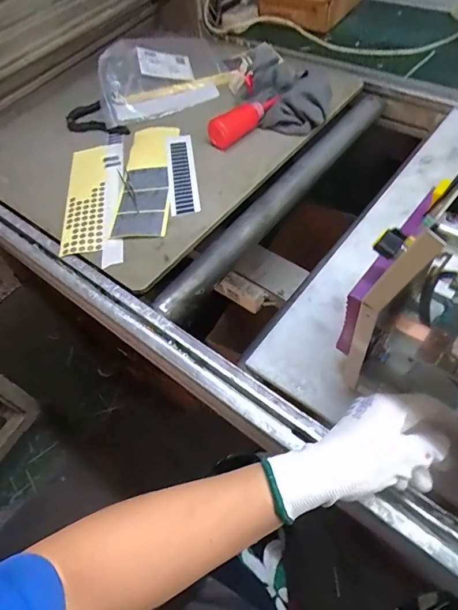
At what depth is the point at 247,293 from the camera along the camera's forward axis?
815 mm

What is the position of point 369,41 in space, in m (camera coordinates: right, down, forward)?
(0.309, -0.580, 0.888)

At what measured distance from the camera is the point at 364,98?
772mm

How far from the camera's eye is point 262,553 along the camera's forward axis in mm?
558

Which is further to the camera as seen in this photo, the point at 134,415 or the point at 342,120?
the point at 134,415

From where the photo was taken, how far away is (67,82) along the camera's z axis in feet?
3.082

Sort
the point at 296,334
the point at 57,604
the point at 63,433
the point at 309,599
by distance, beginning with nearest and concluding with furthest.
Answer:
the point at 57,604, the point at 296,334, the point at 309,599, the point at 63,433

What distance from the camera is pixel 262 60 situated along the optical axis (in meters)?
0.741

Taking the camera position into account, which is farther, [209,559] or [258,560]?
[258,560]

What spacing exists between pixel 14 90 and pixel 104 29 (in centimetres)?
34.3

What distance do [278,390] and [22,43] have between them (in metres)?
0.842

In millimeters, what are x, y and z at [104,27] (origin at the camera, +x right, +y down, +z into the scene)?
(-305, -682, 989)

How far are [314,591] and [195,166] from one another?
3.026ft

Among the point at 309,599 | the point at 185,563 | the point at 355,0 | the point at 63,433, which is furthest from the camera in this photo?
the point at 63,433

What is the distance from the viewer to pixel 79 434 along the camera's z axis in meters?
1.188

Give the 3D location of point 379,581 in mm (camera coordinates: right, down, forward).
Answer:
(318, 584, 850)

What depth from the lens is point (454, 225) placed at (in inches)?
9.26

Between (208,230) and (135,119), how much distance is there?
0.335 meters

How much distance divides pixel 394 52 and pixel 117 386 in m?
1.120

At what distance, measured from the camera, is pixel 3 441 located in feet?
3.445

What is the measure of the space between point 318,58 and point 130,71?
39.5 cm

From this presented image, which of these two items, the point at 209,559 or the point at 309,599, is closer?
the point at 209,559

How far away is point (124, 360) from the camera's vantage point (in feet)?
4.090
